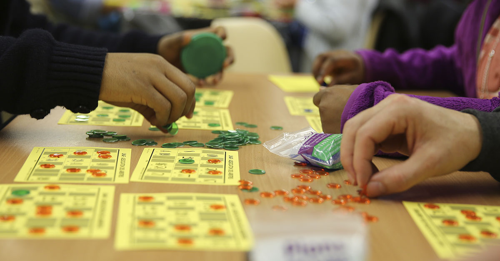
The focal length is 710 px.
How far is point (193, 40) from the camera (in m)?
1.33
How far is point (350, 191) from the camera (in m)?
0.83
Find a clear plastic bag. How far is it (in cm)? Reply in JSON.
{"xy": [308, 148], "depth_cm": 88.8}
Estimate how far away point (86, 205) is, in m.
0.75
